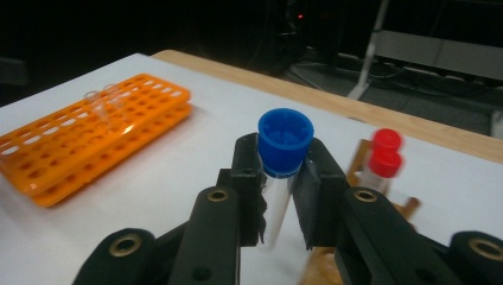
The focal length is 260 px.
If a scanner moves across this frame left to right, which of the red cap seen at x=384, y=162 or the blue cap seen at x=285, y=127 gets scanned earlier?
the blue cap
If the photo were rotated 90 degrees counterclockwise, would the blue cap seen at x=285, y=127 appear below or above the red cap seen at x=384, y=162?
below
